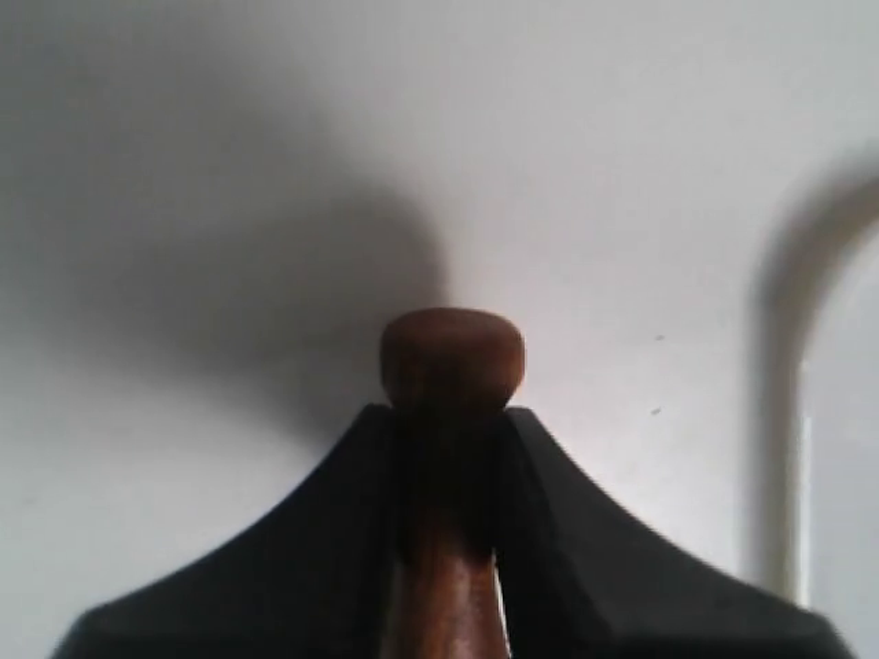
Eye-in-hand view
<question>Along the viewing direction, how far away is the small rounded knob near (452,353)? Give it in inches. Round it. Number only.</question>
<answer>4</answer>
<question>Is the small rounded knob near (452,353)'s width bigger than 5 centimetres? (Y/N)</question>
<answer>N.</answer>
